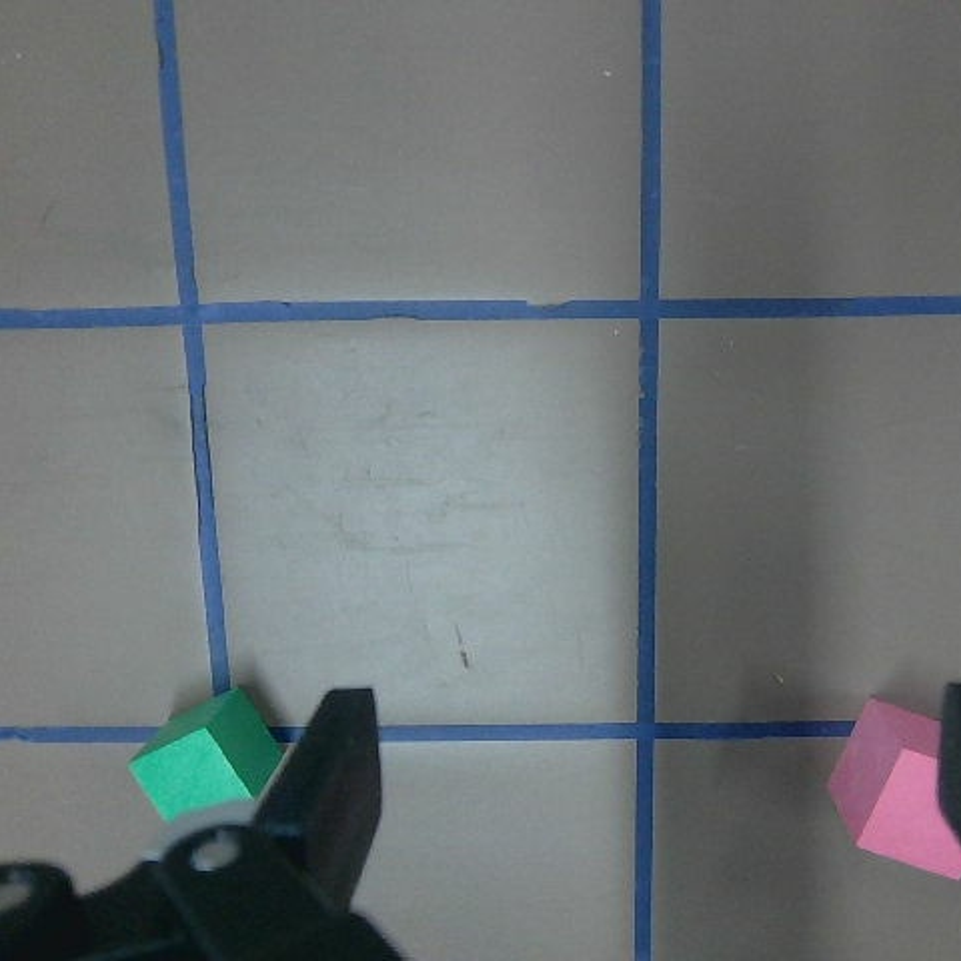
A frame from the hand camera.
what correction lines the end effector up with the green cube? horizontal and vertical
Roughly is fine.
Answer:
left by 209 millimeters; down by 167 millimeters
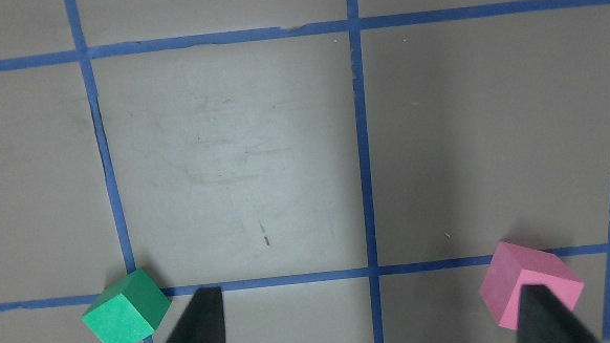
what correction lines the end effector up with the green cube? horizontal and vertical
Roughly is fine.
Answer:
left by 203 millimeters; down by 141 millimeters
